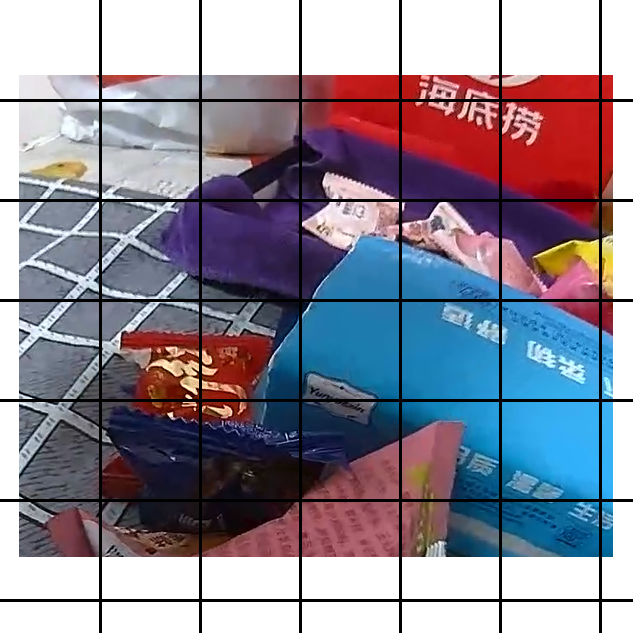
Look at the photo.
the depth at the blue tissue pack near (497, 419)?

0.121 meters.

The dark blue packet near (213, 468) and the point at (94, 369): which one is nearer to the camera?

The dark blue packet near (213, 468).

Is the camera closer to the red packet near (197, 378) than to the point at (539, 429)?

Nope.

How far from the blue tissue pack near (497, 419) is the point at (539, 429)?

0.013 meters.

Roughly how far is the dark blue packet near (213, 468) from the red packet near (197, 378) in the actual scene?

0.055 meters.

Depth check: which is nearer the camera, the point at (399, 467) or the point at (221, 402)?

The point at (399, 467).

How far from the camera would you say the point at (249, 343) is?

0.183 meters.

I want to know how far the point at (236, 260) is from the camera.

0.224 meters.

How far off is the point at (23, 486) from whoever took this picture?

0.137 meters.

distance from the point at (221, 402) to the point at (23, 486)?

0.073 meters.

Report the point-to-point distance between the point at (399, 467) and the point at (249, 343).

0.091 meters.

